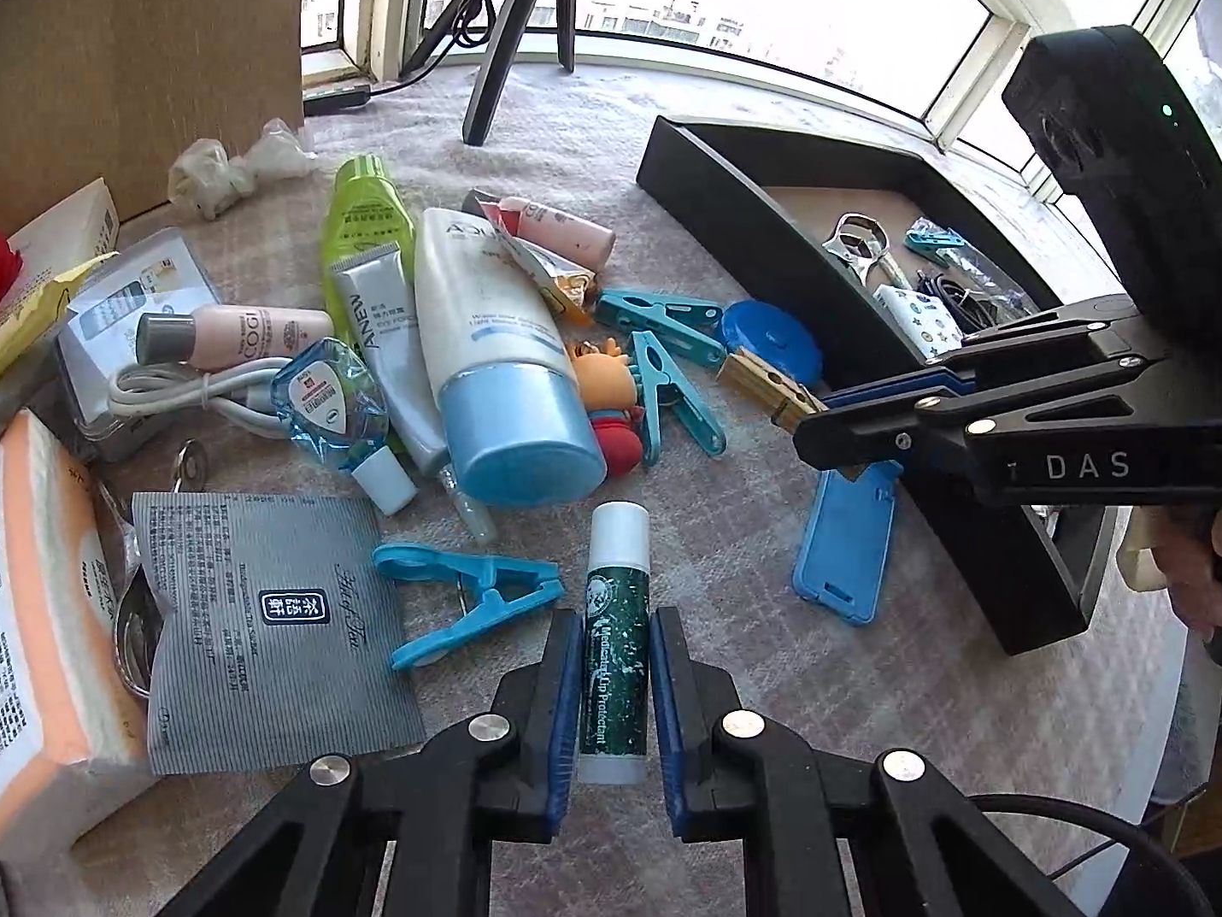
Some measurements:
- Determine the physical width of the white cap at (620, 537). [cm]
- The white cap at (620, 537) is approximately 1.5 cm in width.
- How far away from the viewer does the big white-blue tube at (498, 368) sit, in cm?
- The big white-blue tube at (498, 368) has a depth from the camera of 13.0 cm.
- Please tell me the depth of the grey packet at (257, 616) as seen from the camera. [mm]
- The distance between the lens and the grey packet at (257, 616) is 98 mm.
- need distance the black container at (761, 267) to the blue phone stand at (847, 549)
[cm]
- The actual distance between the black container at (761, 267) and the blue phone stand at (847, 549) is close to 13.6 cm.
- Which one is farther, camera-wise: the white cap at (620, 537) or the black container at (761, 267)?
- Comparing the white cap at (620, 537) with the black container at (761, 267), the object at greater depth is the black container.
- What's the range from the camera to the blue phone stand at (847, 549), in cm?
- The camera sees the blue phone stand at (847, 549) at a depth of 18.1 cm.
